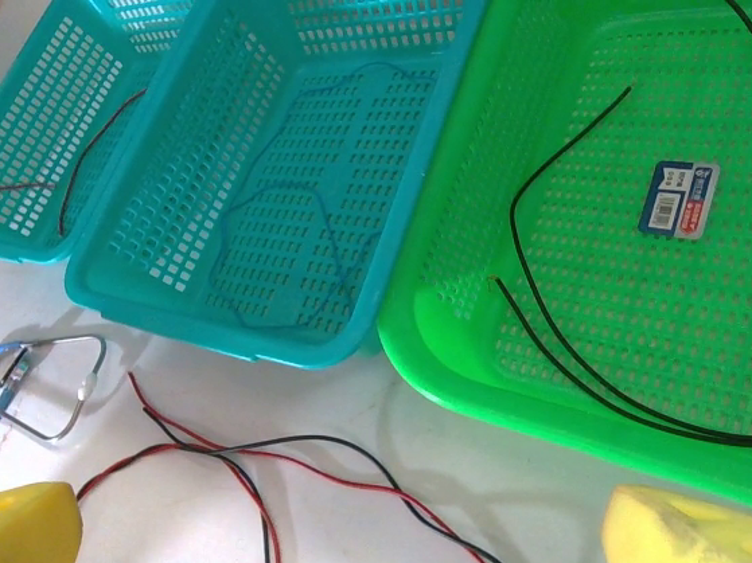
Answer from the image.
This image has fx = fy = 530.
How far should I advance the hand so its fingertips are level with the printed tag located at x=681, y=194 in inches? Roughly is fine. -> Counting only the direction the gripper points, the printed tag located at x=681, y=194 is ahead of the jaw tips by 10 inches.
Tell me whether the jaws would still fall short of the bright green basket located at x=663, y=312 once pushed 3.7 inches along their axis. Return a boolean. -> True
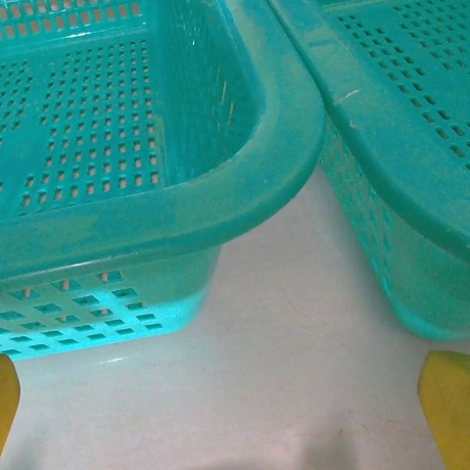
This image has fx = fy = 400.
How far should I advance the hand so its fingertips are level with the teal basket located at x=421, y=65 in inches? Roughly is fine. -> Counting only the direction the gripper points, the teal basket located at x=421, y=65 is ahead of the jaw tips by 8 inches.
